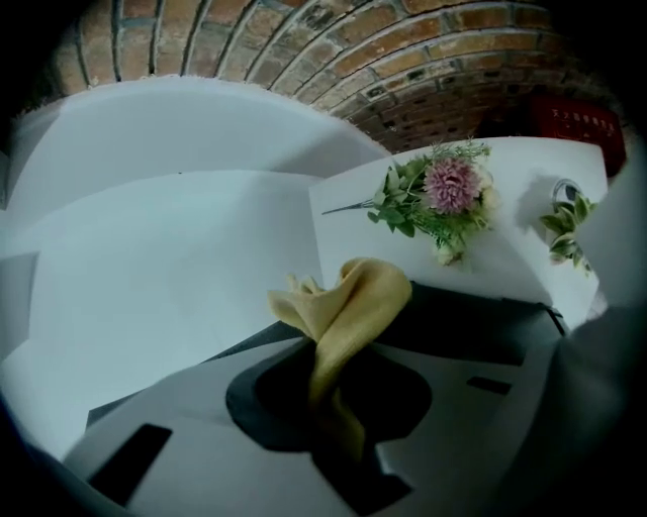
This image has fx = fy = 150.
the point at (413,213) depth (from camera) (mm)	199
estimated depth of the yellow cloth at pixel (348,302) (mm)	93
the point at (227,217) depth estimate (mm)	244
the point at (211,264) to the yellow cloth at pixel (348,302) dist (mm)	258
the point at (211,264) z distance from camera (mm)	237
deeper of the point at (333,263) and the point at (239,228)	point at (333,263)
